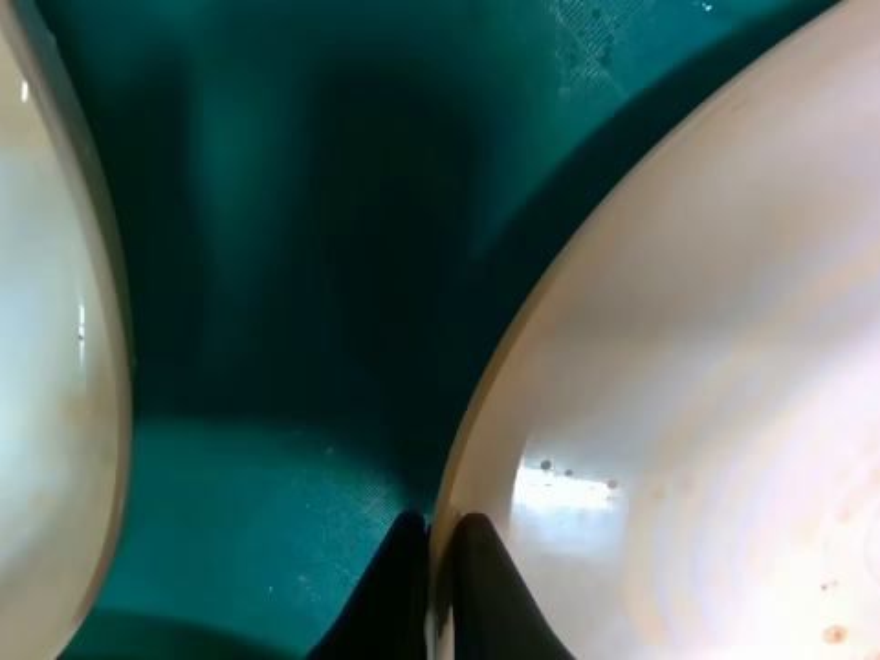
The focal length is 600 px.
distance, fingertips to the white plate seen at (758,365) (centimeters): 5.8
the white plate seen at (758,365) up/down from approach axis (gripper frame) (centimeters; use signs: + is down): -2.6
